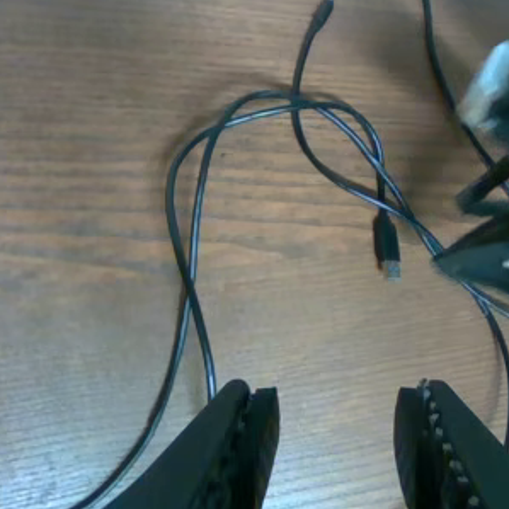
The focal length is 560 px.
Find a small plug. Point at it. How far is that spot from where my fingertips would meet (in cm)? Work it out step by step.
Where the fingertips would meet: at (332, 412), depth ~ 9.5 cm
Small plug: at (385, 232), depth ~ 38.3 cm
Ahead = object depth - fingertip depth = 38.3 - 9.5 = 28.8 cm
Right of the fingertips ~ 3.4 cm
Down from the fingertips ~ -2.3 cm
Distance = sqrt(ahead**2 + right**2 + down**2) = sqrt(28.8**2 + 3.4**2 + (-2.3)**2) = 29.1 cm
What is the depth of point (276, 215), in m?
0.36
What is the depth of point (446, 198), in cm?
41.1
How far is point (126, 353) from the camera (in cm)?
31.4
